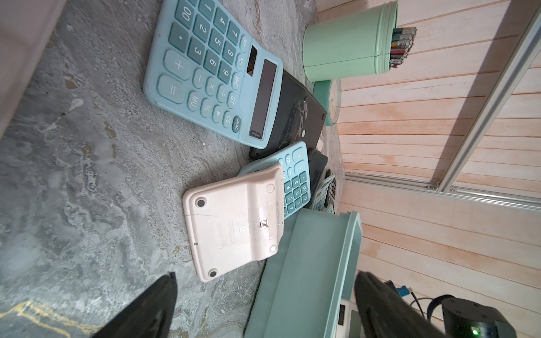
(1) Quick one: fingertip distance to the light blue calculator @ (213, 78), in mm? No need to be exact. Answer in JSON.
Solution: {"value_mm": 179}
